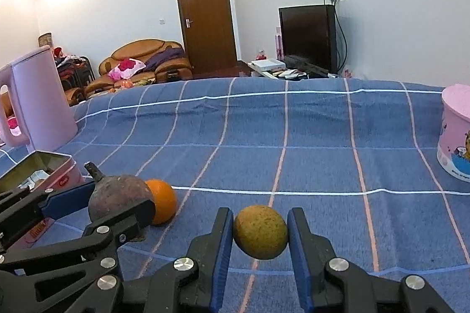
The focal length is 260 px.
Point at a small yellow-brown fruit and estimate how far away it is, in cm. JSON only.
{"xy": [260, 229], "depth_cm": 10.7}
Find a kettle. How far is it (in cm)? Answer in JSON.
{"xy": [44, 116], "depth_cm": 38.7}
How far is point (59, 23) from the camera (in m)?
3.004
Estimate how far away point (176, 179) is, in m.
0.289
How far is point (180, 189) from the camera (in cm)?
27.1
